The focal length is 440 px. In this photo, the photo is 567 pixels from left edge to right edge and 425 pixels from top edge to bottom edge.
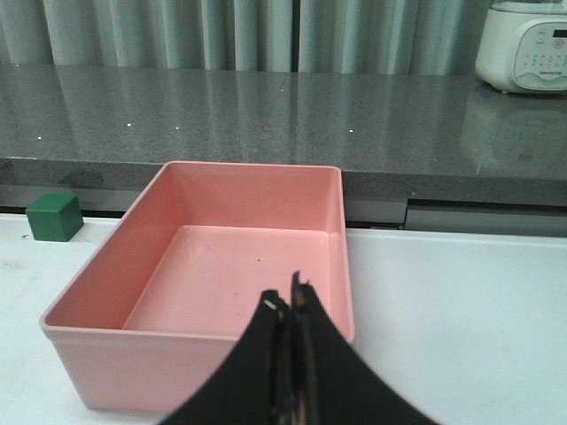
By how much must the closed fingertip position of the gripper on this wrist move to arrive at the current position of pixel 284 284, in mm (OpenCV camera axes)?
(2, 67, 409)

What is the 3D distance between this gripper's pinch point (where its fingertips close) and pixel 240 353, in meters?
0.04

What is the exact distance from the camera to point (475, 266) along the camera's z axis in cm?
56.2

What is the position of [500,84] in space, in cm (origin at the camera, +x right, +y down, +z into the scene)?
(46.0, -24.7, 92.2)

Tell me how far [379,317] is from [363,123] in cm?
39.5

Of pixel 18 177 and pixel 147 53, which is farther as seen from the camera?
pixel 147 53

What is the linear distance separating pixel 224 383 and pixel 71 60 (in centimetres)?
133.3

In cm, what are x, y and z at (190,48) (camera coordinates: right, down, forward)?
(-24.3, -41.4, 117.9)

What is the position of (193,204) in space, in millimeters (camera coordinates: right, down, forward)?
(-124, 4, 622)

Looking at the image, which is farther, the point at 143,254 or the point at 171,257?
the point at 171,257

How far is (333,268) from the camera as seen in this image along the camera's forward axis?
0.50m

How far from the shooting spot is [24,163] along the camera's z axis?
2.077 ft

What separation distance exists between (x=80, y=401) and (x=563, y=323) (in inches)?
19.39

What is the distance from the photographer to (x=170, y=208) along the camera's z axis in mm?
599

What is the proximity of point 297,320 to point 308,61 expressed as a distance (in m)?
1.13

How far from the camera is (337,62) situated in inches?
45.27

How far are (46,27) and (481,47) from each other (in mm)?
1129

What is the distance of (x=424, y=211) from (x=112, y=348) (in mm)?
458

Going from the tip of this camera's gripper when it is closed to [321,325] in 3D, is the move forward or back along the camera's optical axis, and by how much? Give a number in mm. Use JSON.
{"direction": "back", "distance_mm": 25}

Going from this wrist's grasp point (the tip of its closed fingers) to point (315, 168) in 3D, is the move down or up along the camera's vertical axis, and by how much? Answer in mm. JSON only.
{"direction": "up", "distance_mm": 77}

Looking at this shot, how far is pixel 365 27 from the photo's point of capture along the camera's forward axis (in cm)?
110.7

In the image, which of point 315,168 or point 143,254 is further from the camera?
point 315,168

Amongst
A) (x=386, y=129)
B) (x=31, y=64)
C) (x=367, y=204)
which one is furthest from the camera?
(x=31, y=64)

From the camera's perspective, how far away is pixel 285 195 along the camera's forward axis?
60.4cm

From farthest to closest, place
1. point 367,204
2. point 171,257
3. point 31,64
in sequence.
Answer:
point 31,64 > point 367,204 > point 171,257

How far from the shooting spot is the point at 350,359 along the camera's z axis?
7.9cm

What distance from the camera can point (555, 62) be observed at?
863 mm
